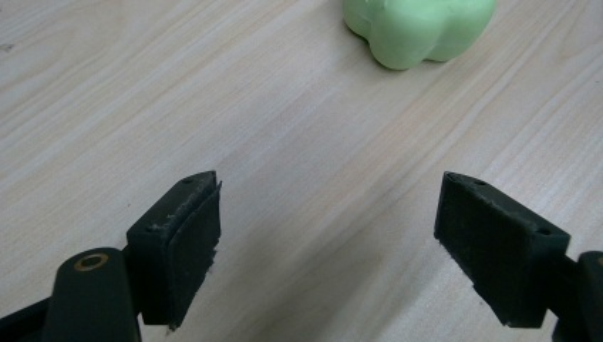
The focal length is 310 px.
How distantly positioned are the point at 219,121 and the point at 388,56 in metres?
0.08

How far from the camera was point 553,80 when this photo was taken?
0.16 metres

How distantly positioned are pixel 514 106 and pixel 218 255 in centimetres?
15.5

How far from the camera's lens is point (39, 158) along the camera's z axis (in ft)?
0.45

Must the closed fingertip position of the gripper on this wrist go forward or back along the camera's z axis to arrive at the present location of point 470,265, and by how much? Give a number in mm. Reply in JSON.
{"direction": "back", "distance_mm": 32}

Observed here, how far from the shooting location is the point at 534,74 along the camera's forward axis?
0.512 ft

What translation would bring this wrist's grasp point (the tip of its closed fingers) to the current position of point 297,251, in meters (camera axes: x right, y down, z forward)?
(-0.011, 0.026, 0.014)

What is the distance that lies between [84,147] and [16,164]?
2.9cm

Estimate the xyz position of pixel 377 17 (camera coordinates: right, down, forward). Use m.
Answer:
(0.032, -0.064, 0.129)

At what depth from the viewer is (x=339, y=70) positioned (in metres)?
0.15

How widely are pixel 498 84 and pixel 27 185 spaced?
22.3cm

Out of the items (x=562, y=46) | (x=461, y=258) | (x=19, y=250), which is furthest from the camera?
(x=562, y=46)

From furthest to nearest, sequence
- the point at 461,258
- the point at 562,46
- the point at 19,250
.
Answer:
the point at 562,46 → the point at 19,250 → the point at 461,258

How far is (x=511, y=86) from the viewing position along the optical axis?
154 millimetres

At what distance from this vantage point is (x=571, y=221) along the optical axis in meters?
0.13

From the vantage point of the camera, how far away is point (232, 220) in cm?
13.0

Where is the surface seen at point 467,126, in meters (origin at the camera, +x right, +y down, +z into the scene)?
(0.079, -0.021, 0.146)

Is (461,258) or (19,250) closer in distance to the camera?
(461,258)

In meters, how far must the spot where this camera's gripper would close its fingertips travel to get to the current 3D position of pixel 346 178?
0.03

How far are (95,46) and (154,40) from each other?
2.9cm

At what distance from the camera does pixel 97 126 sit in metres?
0.14

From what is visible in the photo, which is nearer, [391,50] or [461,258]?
[461,258]

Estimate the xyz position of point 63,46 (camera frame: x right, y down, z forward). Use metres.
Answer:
(-0.119, -0.062, 0.153)

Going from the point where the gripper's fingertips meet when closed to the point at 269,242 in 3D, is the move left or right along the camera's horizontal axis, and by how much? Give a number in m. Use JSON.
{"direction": "left", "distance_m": 0.023}

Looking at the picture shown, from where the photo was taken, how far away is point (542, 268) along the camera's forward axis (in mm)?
63

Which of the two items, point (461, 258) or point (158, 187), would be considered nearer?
point (461, 258)
